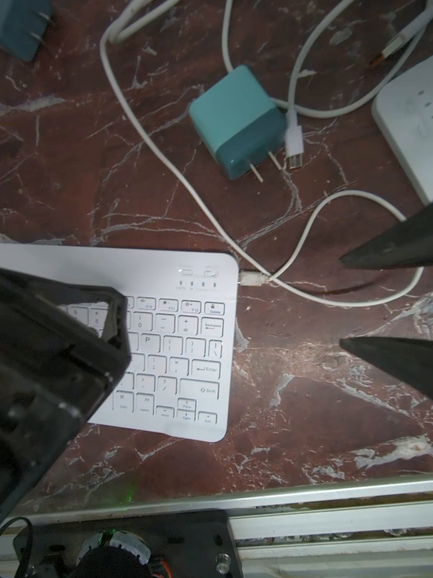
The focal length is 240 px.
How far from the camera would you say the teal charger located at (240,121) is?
About 0.151 metres.
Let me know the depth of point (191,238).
About 0.186 metres.
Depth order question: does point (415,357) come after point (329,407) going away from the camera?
No.
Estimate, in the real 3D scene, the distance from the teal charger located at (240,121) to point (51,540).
About 0.378 metres.
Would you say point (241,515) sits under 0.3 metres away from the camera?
Yes.
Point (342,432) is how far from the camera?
About 0.182 metres.
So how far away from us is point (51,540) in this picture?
About 0.212 metres.
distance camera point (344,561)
About 0.185 metres.
